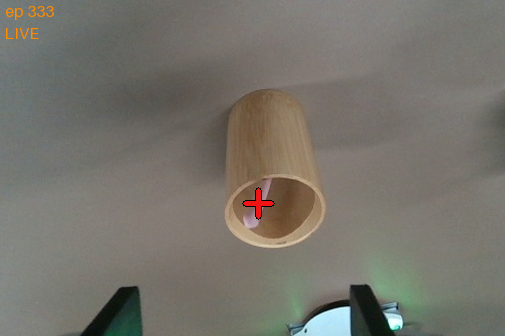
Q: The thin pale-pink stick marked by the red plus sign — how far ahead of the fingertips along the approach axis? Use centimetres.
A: 18.0
